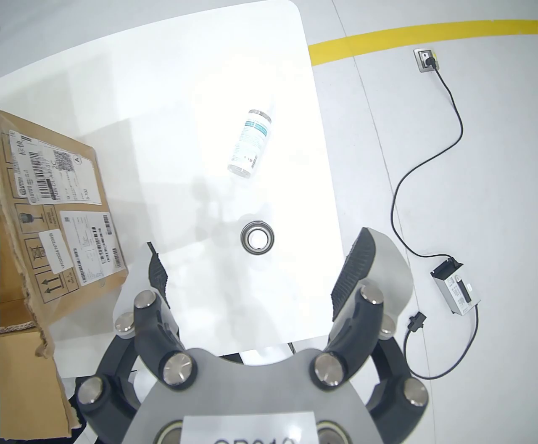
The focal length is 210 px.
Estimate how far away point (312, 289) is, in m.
0.353
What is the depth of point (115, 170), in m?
0.335
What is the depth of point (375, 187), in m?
0.958
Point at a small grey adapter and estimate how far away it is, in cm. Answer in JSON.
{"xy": [455, 289], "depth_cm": 90.9}
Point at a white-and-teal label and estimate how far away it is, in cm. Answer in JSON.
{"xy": [249, 143], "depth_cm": 30.1}
